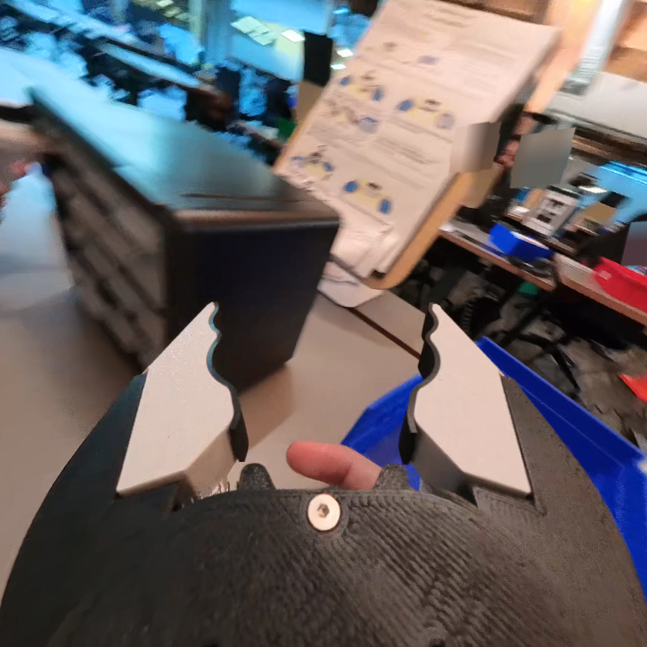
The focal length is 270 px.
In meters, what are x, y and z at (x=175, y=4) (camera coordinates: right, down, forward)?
(-2.215, -4.754, 4.050)

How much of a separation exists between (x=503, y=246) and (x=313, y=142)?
59.99 inches

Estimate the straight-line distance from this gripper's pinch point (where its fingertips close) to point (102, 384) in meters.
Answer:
0.27

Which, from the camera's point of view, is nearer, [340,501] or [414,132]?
[340,501]

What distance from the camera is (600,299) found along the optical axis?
1.23 meters

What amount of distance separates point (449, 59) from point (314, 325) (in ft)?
1.59

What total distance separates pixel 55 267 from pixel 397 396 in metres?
0.48

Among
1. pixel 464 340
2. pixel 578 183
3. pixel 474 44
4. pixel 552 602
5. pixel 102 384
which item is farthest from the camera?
pixel 578 183

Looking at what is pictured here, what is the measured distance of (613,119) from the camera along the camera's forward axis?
4.93 metres

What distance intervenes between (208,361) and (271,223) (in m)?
0.13

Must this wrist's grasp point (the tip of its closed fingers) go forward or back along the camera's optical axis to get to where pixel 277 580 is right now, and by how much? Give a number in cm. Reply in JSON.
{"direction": "back", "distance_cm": 11.1}

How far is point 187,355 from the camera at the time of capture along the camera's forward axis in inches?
3.62

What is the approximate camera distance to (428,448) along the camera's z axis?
0.07 meters

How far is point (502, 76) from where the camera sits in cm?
40.9

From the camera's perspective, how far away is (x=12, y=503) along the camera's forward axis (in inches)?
7.64

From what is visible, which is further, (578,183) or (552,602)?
(578,183)

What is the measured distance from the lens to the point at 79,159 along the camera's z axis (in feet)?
0.68

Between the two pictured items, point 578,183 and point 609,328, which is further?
point 578,183

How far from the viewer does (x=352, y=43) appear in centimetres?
488.6

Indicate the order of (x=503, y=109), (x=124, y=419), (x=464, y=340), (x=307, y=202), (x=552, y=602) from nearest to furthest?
1. (x=552, y=602)
2. (x=124, y=419)
3. (x=464, y=340)
4. (x=307, y=202)
5. (x=503, y=109)

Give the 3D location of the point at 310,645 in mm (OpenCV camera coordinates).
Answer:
(-2, 43, 37)

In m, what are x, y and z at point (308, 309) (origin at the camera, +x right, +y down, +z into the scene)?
(-0.018, -0.016, 0.311)

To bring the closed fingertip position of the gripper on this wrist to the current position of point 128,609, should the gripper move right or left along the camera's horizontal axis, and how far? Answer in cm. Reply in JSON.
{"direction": "left", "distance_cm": 2.8}

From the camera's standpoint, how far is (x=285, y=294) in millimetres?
258

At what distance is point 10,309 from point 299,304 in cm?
32.8

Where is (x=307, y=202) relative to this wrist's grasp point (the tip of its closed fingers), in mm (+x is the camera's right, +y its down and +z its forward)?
(-14, -93, 89)

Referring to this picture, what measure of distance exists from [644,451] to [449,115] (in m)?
2.48
